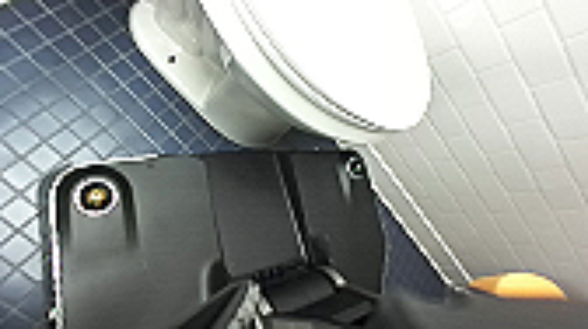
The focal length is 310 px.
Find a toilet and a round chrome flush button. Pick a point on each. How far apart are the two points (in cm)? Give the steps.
Toilet: at (309, 64), depth ≈ 47.4 cm
Round chrome flush button: at (96, 190), depth ≈ 43.8 cm
Difference in the image plane ≈ 35.5 cm
Depth difference = 47.4 − 43.8 = 3.6 cm
Distance = √(difference in the image plane² + depth difference²) = √(35.5² + 3.6²) = 35.7 cm
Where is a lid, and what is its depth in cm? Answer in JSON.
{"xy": [344, 43], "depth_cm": 52.4}
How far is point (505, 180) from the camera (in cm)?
86.7
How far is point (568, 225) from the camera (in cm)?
85.6
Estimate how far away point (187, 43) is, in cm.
80.0
